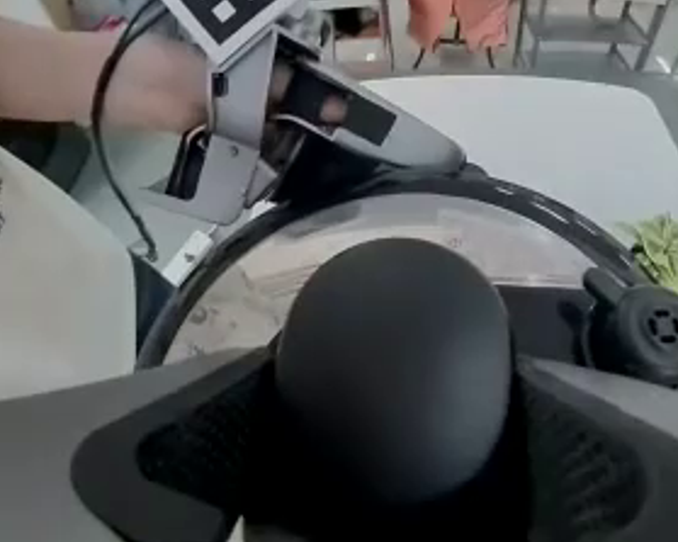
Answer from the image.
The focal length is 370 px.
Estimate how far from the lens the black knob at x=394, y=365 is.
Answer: Roughly 81 mm.
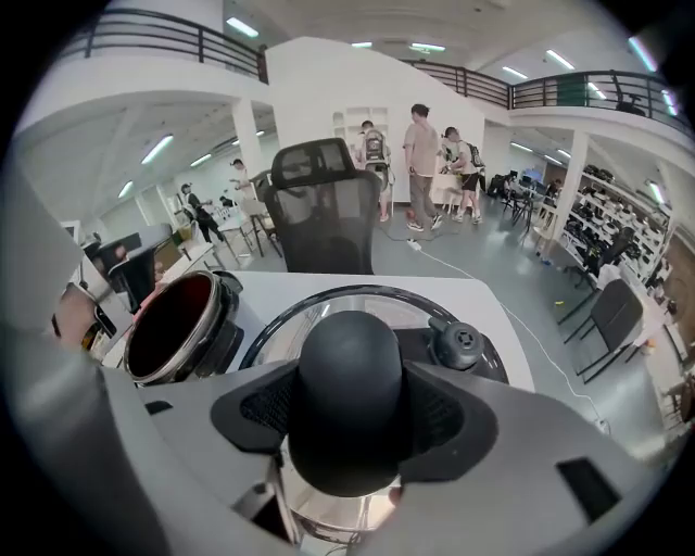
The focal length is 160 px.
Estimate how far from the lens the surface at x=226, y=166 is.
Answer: Roughly 4249 mm.
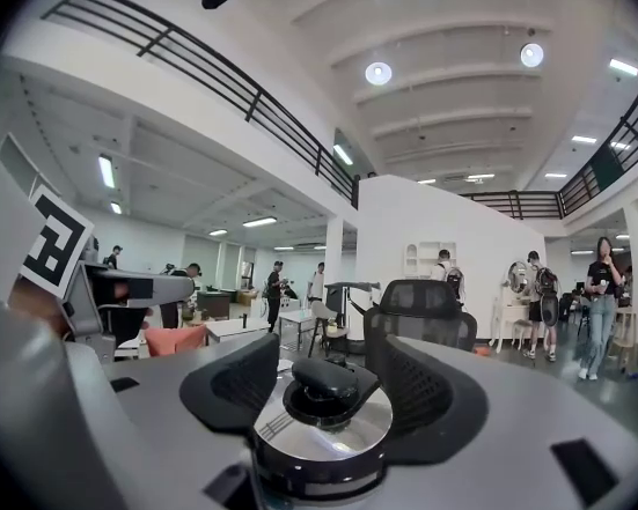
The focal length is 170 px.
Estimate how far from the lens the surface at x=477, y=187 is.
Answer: Roughly 5225 mm.
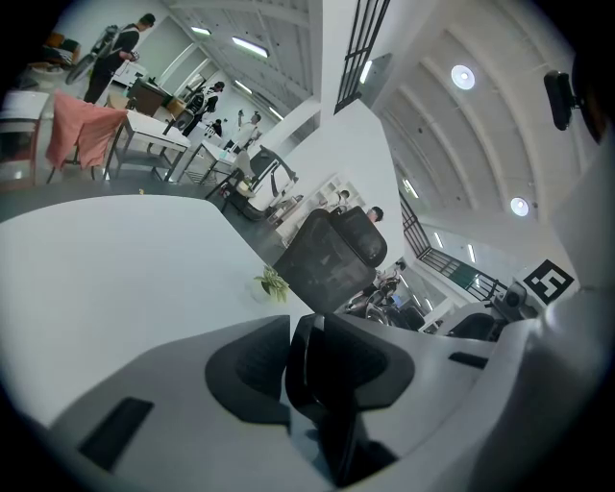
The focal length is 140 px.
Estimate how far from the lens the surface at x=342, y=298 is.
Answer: Roughly 767 mm.
